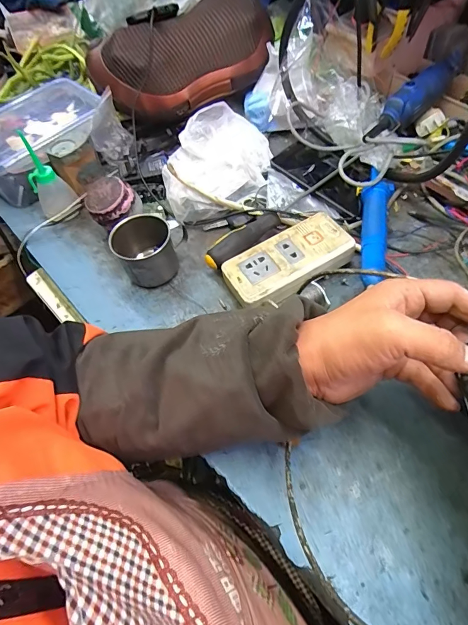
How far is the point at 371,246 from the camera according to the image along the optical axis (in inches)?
16.49

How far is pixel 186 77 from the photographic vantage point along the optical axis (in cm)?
59.0

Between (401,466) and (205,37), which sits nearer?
(401,466)

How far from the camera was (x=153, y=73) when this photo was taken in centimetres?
54.2

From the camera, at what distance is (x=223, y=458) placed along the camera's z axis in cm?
36.2

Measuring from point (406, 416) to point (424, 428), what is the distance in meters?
0.018

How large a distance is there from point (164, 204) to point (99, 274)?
14.9 cm

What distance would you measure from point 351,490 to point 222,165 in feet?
1.386

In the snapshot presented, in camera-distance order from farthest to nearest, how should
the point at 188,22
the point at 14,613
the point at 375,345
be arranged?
the point at 188,22
the point at 375,345
the point at 14,613

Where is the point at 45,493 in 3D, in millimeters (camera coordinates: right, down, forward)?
(-103, 99, 217)

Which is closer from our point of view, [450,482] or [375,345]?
[375,345]

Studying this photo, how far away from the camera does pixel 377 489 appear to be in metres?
0.338

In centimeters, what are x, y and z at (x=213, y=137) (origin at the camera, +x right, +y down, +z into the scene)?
(-2.9, -24.4, 53.5)

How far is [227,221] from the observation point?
0.526m

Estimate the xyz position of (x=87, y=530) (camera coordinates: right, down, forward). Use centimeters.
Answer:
(-8.0, 11.8, 21.6)

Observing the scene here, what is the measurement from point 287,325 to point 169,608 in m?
0.177

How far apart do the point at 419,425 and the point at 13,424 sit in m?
0.336

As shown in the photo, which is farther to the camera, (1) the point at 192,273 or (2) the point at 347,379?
(1) the point at 192,273

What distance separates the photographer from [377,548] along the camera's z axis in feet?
1.034

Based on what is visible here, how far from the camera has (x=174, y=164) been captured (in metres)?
0.529

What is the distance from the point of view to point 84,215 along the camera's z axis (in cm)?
56.0

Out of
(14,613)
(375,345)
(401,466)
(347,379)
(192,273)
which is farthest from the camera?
(192,273)

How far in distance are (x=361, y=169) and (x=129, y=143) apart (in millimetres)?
362
